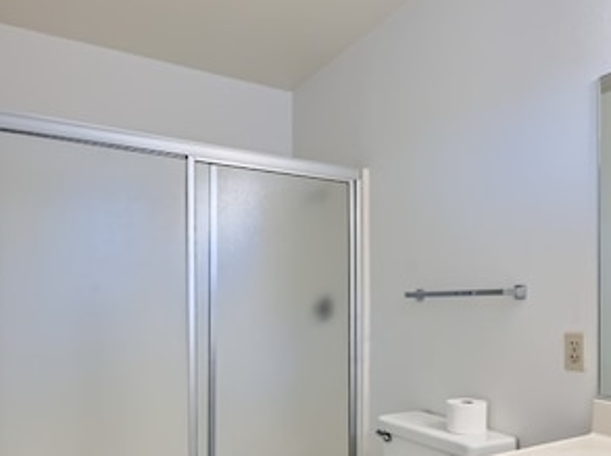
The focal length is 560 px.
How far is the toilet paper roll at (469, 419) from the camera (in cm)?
182.1
